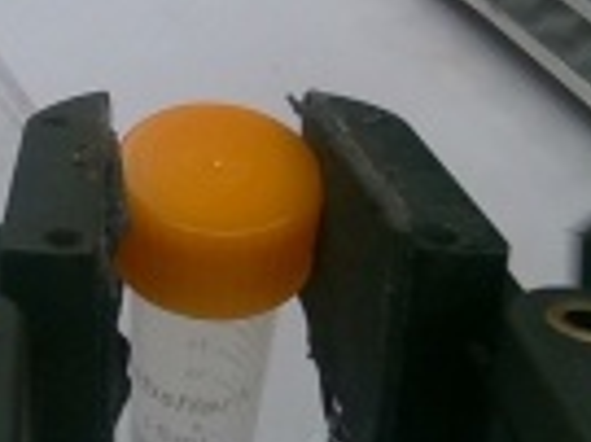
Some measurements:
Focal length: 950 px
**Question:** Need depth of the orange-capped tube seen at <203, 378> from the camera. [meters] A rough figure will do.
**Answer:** 0.10 meters

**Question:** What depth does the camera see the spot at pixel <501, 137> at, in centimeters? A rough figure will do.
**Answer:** 37 centimeters

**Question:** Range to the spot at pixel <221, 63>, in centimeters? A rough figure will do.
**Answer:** 35 centimeters

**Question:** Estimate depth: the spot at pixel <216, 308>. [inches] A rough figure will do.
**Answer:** 4 inches

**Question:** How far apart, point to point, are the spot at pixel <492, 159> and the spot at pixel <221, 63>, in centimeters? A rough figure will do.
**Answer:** 10 centimeters

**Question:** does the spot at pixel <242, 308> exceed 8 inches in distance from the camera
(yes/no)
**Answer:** No

